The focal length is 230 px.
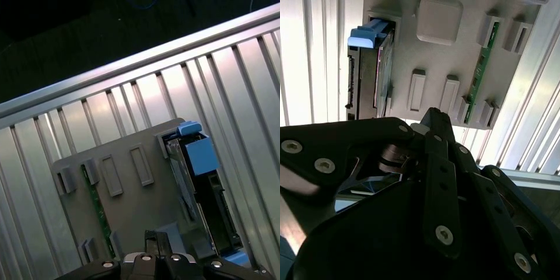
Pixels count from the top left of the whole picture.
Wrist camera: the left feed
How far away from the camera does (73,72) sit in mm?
1152

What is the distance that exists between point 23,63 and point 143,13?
653 mm

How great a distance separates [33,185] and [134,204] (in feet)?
0.505

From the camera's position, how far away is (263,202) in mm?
332

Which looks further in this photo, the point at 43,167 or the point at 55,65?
the point at 55,65

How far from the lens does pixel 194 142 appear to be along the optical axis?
0.582 ft

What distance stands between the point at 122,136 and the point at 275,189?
0.237 m

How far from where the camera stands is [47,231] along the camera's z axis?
343 millimetres

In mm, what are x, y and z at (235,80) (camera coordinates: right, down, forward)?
(140, -87, 338)

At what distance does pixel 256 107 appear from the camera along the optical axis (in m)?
0.336

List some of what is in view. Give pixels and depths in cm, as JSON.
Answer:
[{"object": "disk", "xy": [202, 192], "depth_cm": 18.6}]

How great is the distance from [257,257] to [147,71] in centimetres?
31.7

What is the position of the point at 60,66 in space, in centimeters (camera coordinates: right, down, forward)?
(-40.2, -37.0, 115.9)

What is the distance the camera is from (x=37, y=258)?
0.342 metres

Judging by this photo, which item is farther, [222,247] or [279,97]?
[279,97]

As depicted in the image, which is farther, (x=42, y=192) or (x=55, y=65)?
(x=55, y=65)

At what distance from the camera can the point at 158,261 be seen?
0.357 feet

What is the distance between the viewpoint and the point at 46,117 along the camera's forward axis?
0.349 metres
